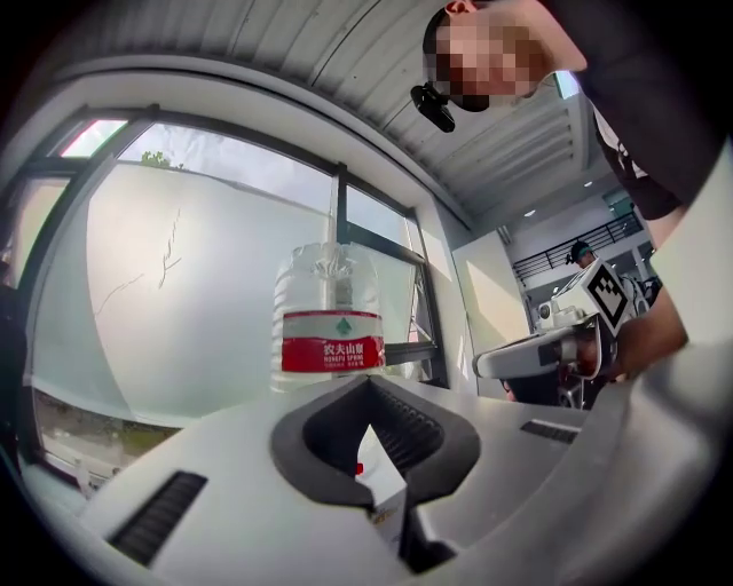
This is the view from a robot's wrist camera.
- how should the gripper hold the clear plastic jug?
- gently, so the thin plastic doesn't crumple
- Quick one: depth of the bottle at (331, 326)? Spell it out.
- two hundred seventy-three millimetres
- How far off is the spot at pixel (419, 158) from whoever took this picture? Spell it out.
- one thousand five hundred twenty-eight millimetres
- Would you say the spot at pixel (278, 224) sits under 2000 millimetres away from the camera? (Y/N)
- Y
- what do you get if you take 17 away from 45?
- 45 minus 17 is 28.
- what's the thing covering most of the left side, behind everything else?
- it's a big window with dark frames.
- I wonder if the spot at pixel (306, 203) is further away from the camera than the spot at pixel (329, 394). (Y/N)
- Y
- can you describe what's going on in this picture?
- it's a fisheye view from a gripper, with its dark jaws in front and a big clear plastic jug with a red label just past them. a person in a dark top leans in from the upper right, near a device with a black and white square marker. there's a large window on the left and a ribbed ceiling overhead.
